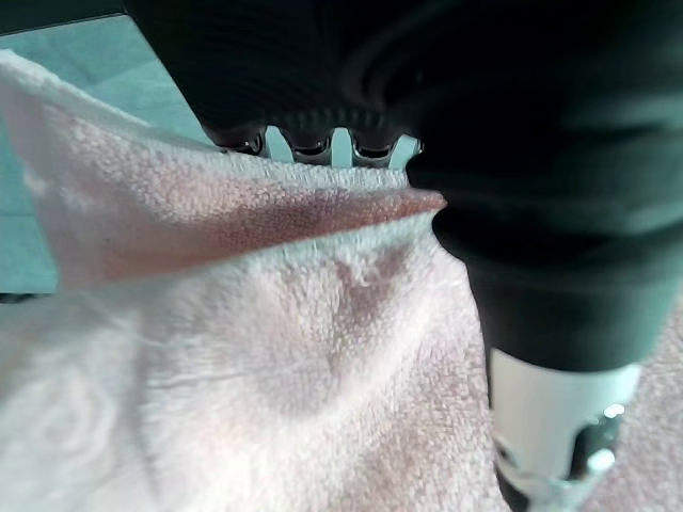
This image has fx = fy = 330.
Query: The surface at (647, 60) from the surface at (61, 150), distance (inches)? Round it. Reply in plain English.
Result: Straight-line distance, the surface at (647, 60) to the surface at (61, 150): 7 in.
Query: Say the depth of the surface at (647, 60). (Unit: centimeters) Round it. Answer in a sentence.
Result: In camera coordinates, the surface at (647, 60) has a depth of 4 cm.
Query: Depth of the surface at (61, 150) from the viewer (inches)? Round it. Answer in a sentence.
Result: The distance from the camera to the surface at (61, 150) is 6 in.
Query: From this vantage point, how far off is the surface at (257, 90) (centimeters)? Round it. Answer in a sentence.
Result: The surface at (257, 90) sits 7 cm from the camera.
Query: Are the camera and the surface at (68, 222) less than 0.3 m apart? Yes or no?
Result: Yes.
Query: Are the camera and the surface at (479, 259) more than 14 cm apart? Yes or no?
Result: No.
